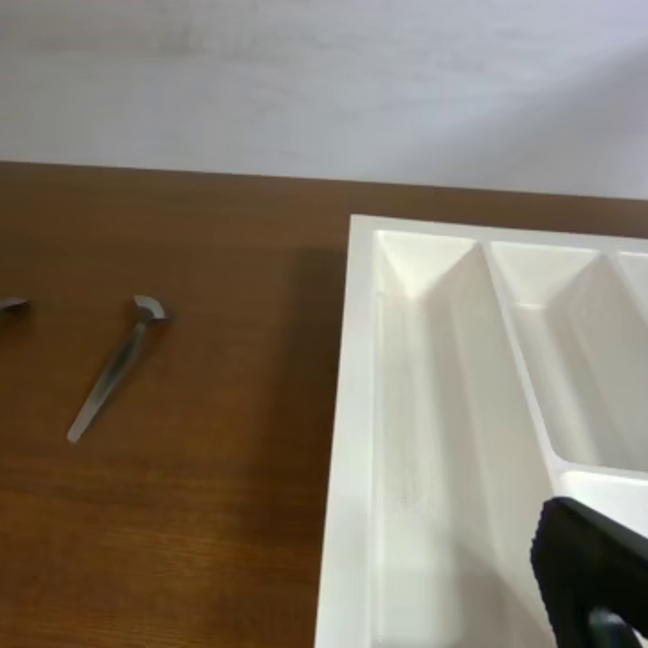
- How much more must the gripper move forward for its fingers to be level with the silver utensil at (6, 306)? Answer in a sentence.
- Ignoring sideways offset, the silver utensil at (6, 306) is ahead of the fingertips along the gripper's pointing direction by 30.9 centimeters.
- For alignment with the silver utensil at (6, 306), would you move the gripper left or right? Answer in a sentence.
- Relative to the gripper, the silver utensil at (6, 306) is on the left.
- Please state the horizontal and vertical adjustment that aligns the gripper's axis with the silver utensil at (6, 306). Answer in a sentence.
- The alignment correction needed for the silver utensil at (6, 306) in the gripper's own frame is 18.4 centimeters left and 9.9 centimeters down.
